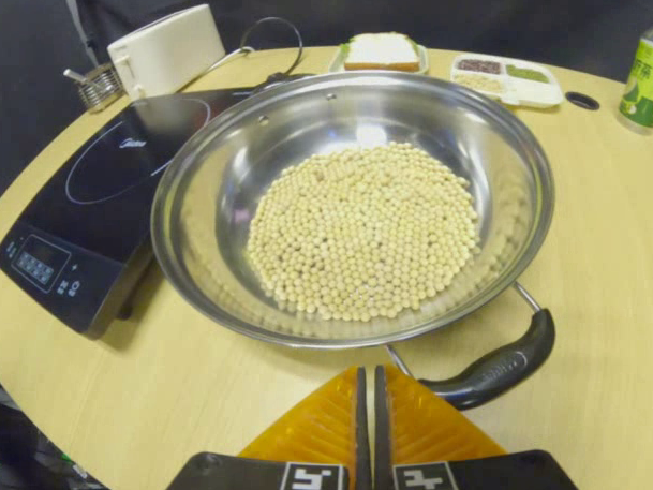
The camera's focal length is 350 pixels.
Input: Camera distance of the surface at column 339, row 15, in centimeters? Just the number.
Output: 58.6
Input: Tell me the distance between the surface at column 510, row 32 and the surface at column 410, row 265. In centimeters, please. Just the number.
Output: 65.0
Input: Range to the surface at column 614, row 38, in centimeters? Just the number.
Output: 39.0
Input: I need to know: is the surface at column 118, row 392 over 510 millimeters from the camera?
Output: no
